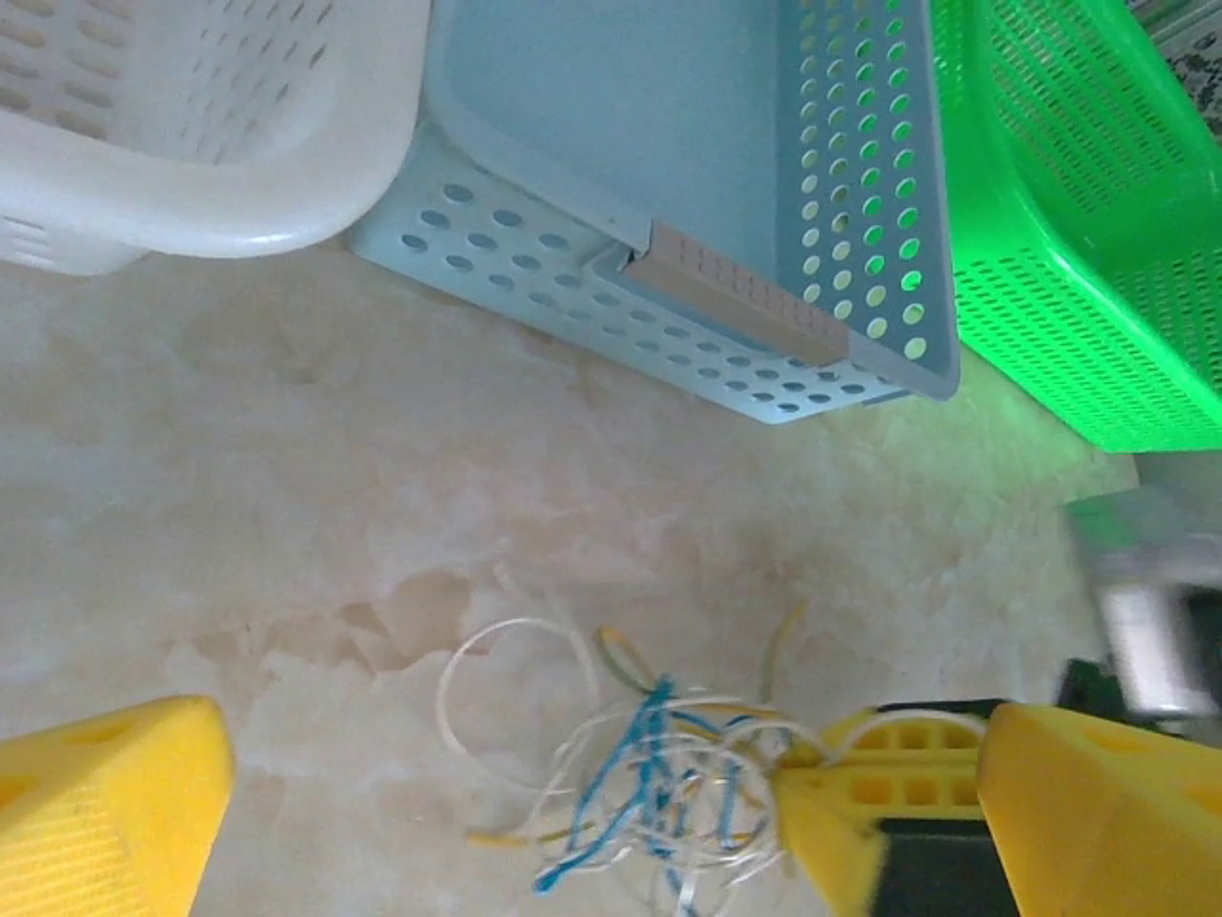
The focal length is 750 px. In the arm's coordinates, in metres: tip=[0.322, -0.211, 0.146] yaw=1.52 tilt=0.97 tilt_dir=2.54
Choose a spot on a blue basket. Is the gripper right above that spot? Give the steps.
Blue basket: pixel (802, 230)
Where the gripper would land: (294, 727)
Error right in the picture ≈ 0.189 m
Error up in the picture ≈ 0.217 m
Picture right, in the arm's axes = (cos(yaw), sin(yaw)) = (cos(1.52), sin(1.52)) = (0.051, 0.999)
Picture up, in the arm's axes = (-sin(yaw), cos(yaw)) = (-0.999, 0.051)
Move = error right × picture right + error up × picture up = 0.189 × (0.051, 0.999) + 0.217 × (-0.999, 0.051) = (-0.207, 0.200) m
New position = tip + move = (0.322, -0.211) + (-0.207, 0.200) = (0.115, -0.011) m
Length of the move = √((-0.207)² + 0.200²) = 0.288 m
Lined up (within 0.02 m)? 0.288 ≥ 0.02, so no
